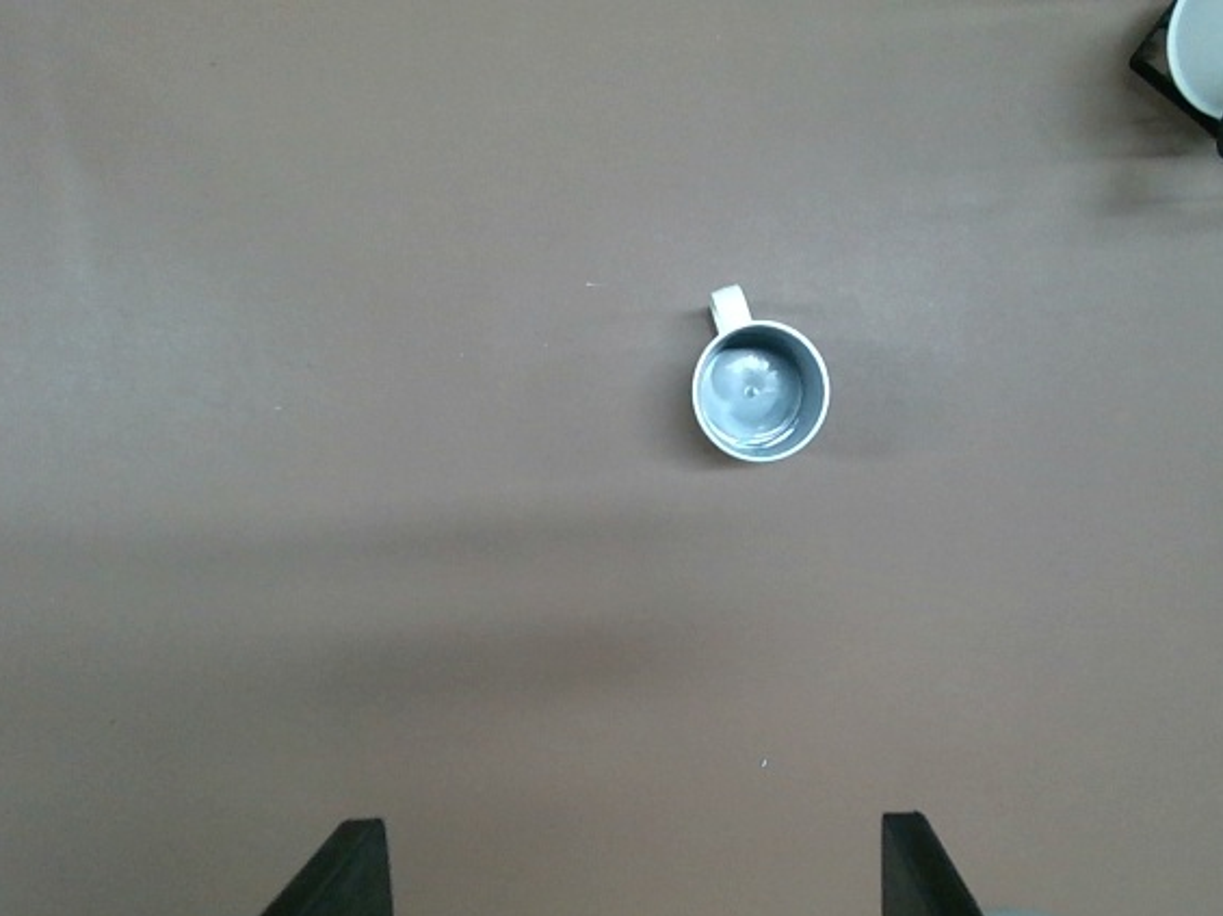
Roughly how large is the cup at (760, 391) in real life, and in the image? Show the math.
Actual span: about 9.5 cm
Endpoints: (745, 461), (776, 323)
Span in the image = sqrt((776 - 745)^2 + (461 - 323)^2) = 141 px
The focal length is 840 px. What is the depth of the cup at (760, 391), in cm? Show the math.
Depth = focal length * actual span / span in the image = 840 * 9.5 / 141 = 56.6 cm
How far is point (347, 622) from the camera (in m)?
0.638
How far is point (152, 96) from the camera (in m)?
0.580
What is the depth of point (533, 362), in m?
0.605
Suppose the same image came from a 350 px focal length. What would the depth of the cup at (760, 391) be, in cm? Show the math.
Depth = focal length * actual span / span in the image = 350 * 9.5 / 141 = 23.6 cm
